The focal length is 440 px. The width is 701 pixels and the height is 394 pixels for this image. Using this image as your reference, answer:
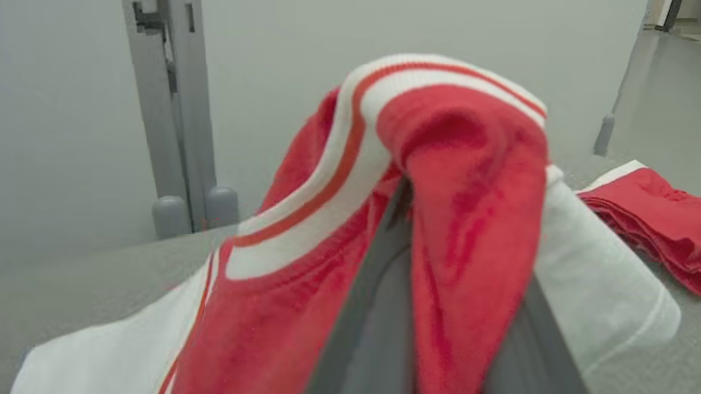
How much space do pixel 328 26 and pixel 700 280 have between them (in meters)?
0.54

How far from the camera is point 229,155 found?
26.34 inches

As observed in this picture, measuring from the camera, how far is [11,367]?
28.0cm

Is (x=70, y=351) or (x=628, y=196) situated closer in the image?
(x=70, y=351)

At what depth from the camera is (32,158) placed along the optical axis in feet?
1.85

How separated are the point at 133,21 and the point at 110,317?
366 mm

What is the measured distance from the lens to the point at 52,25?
49.5cm

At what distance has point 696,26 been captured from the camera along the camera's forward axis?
3359 millimetres

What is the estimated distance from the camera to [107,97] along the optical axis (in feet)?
1.83

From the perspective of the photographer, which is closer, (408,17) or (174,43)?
(174,43)

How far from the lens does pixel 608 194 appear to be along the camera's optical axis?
371 millimetres

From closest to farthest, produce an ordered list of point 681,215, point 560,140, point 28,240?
point 681,215 < point 28,240 < point 560,140

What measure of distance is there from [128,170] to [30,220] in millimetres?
124

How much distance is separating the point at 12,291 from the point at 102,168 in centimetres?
29.9

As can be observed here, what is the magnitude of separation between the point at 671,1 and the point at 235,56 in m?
4.28

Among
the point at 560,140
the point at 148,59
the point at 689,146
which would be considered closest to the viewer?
the point at 148,59

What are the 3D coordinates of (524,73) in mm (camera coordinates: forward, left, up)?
(819, -356, 253)

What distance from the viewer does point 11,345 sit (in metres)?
0.29

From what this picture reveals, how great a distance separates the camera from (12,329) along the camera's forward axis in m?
0.30

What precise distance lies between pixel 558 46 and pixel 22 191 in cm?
91.3

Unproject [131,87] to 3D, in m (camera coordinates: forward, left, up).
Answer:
(0.562, 0.264, 0.135)

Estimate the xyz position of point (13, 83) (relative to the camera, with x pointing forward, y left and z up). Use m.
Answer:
(0.512, 0.363, 0.125)
